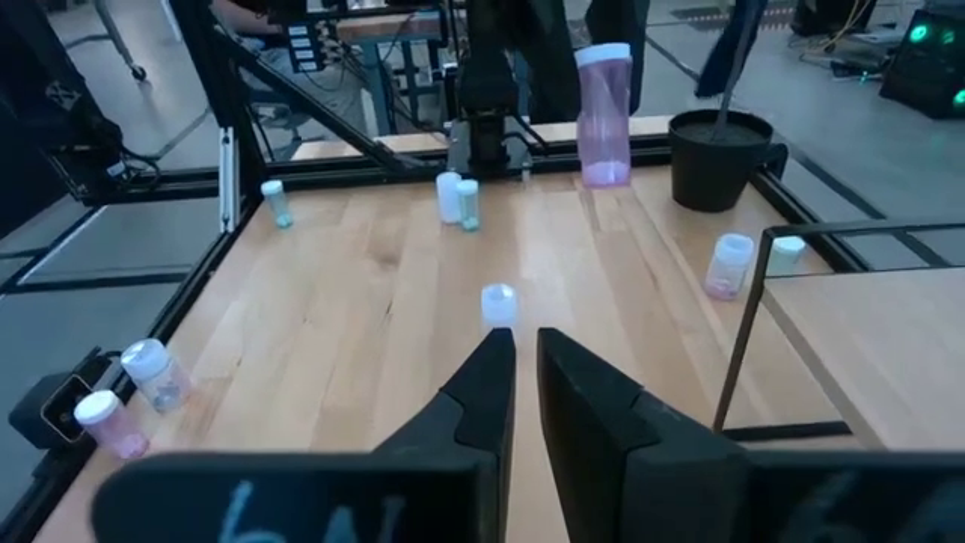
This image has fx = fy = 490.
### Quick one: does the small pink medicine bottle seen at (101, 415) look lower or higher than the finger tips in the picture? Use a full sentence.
The small pink medicine bottle seen at (101, 415) is lower in the picture.

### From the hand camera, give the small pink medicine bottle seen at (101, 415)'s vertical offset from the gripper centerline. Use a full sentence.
In the gripper's frame, the small pink medicine bottle seen at (101, 415) sits relative to its pointing line, up or down, at 178 millimeters down.

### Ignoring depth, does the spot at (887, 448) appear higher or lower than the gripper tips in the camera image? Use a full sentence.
In the camera image, the spot at (887, 448) appears lower than the gripper tips.

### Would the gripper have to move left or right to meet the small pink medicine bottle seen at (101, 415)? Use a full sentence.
For alignment with the small pink medicine bottle seen at (101, 415), the direction of travel is left.

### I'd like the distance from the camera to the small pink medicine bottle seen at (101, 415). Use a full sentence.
The distance from the camera to the small pink medicine bottle seen at (101, 415) is 365 millimeters.

